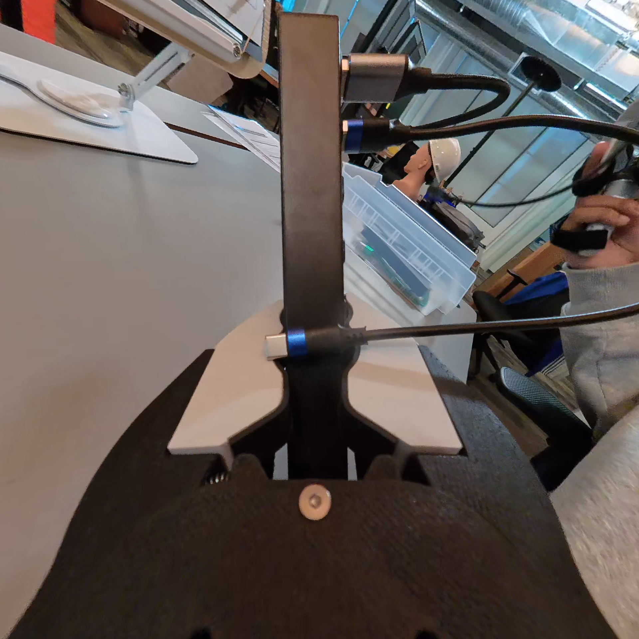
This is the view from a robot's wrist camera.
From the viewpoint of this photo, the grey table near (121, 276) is 198 millimeters away.
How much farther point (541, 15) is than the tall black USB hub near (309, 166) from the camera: 3384 millimeters.
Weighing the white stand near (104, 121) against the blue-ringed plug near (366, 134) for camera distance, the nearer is the blue-ringed plug.
